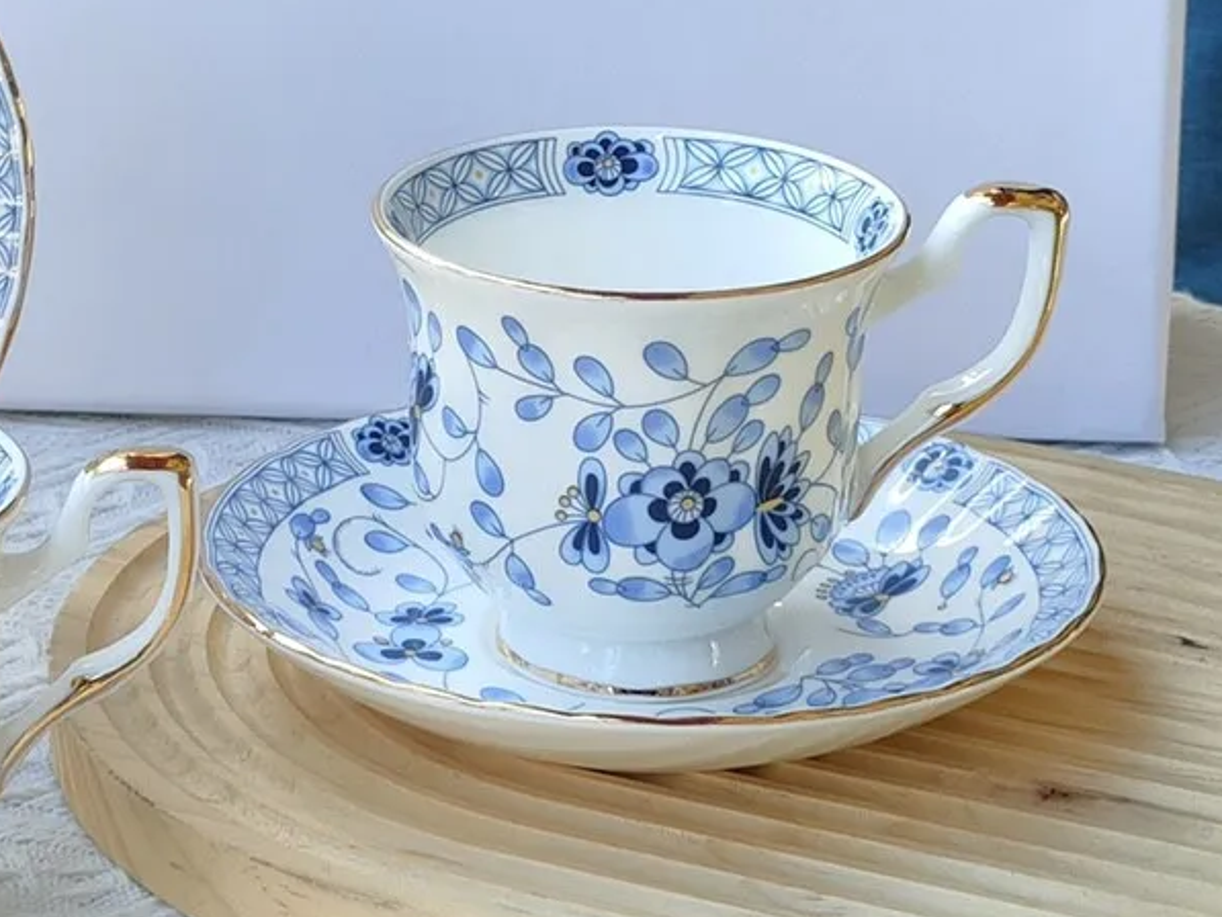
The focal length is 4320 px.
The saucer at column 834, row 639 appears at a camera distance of 73.4 centimetres.
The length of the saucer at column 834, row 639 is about 14.8 centimetres.
